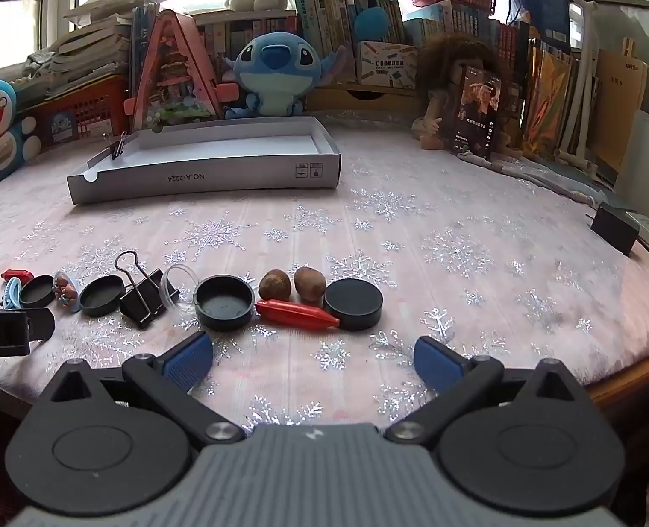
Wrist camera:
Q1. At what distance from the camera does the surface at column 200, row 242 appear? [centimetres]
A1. approximately 23 centimetres

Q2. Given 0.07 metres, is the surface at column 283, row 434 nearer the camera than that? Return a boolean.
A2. true

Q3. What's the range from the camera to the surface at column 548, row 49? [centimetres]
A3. approximately 46 centimetres

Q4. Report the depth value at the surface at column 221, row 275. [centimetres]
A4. approximately 18 centimetres

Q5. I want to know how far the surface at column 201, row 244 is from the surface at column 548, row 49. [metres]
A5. approximately 0.80 metres

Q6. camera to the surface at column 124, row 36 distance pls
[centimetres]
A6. approximately 43 centimetres

